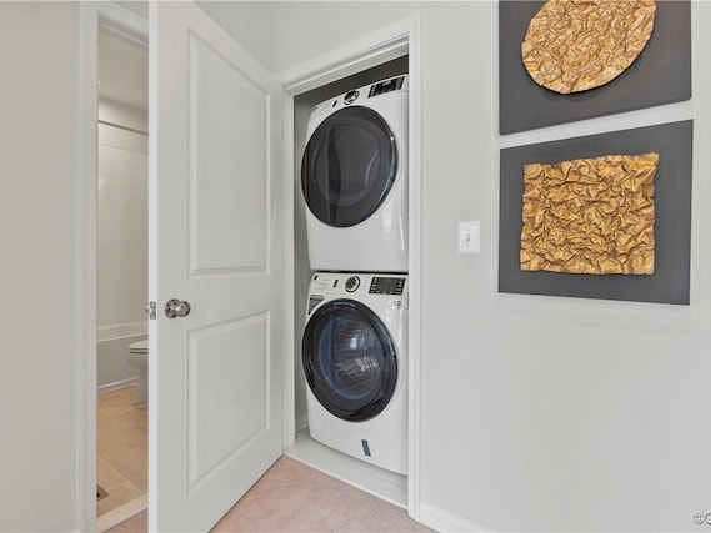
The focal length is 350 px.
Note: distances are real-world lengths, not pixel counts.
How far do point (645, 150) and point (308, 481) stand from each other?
178 centimetres

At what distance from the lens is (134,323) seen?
3.22 metres

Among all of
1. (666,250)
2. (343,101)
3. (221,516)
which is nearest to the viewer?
(666,250)

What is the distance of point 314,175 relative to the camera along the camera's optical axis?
184 cm

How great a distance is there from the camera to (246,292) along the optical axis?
5.05ft

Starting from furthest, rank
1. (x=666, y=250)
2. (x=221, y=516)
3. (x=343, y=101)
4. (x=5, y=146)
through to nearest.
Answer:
(x=343, y=101)
(x=221, y=516)
(x=5, y=146)
(x=666, y=250)

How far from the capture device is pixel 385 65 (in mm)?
2212

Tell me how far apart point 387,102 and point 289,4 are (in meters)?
0.79

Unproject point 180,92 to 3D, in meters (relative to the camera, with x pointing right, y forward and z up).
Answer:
(-0.57, 1.19, 0.57)

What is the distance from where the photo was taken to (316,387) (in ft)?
5.93

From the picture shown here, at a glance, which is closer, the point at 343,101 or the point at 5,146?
the point at 5,146

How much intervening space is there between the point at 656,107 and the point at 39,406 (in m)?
2.05

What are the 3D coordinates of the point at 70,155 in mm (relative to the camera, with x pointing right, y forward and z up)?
(-1000, 1293, 392)

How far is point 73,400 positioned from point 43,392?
10cm

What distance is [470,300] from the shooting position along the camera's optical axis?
1.23 metres

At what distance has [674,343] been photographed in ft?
2.91

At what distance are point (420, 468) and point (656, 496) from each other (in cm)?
74

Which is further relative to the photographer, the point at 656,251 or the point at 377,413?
the point at 377,413

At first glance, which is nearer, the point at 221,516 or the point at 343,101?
the point at 221,516

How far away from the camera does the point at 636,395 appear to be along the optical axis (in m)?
0.94

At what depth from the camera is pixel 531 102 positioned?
1.08m

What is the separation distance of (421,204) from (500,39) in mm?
588

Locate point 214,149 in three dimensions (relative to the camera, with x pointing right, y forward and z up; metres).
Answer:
(-0.52, 1.34, 0.44)
